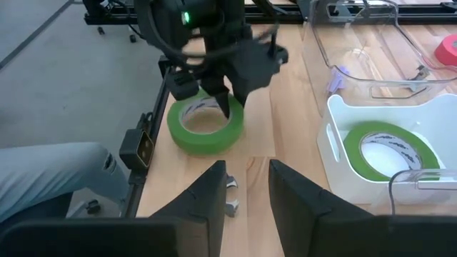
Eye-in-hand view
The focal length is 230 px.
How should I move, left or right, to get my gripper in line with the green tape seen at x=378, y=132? Right.
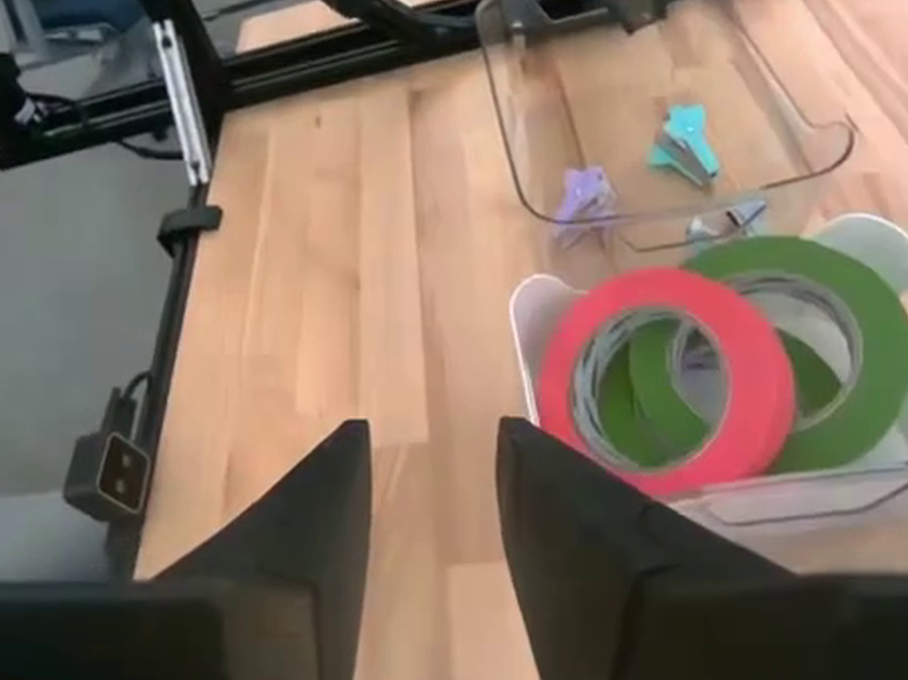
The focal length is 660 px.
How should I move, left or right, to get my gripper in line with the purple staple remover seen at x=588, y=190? Right.
